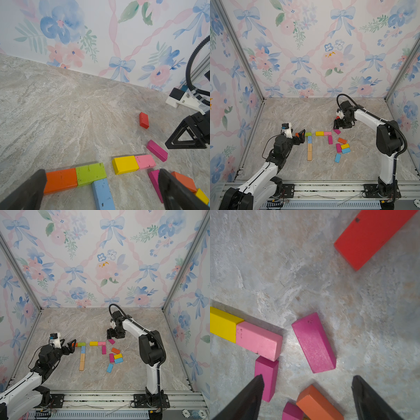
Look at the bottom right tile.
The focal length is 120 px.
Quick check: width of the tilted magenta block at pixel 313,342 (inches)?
about 1.2 inches

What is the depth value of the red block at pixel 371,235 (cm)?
about 9.4 centimetres

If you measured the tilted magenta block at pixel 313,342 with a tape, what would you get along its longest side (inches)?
about 2.5 inches

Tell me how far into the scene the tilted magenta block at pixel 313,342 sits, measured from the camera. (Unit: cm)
about 12.8 centimetres

